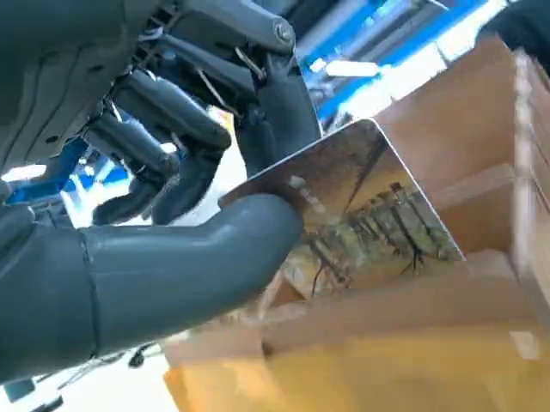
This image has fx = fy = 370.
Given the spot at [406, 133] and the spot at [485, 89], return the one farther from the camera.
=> The spot at [406, 133].
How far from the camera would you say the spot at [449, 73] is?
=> 8.0 inches.
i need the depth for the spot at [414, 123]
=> 8.5 inches.
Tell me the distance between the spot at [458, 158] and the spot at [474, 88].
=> 1.4 inches.
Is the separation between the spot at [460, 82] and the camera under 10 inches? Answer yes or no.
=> Yes.
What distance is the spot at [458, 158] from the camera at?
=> 8.0 inches.
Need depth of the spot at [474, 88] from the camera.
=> 7.6 inches.
